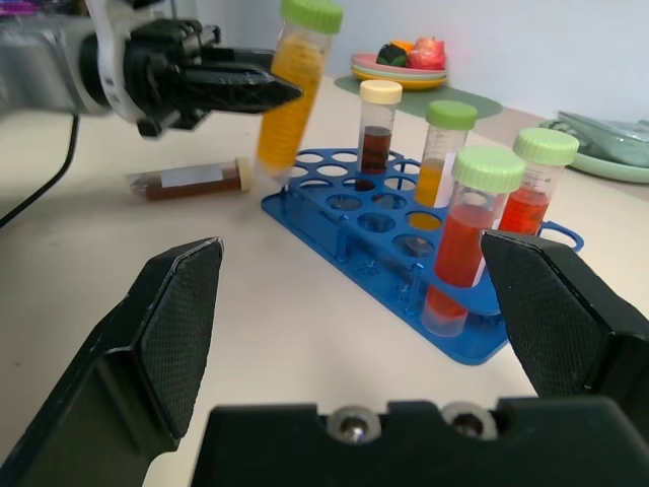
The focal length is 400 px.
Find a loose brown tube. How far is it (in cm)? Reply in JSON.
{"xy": [194, 180], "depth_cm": 37.6}
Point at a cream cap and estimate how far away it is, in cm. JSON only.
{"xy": [381, 92], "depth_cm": 31.2}
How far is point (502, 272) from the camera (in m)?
0.093
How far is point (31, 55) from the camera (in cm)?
23.8
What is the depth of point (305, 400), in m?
0.214
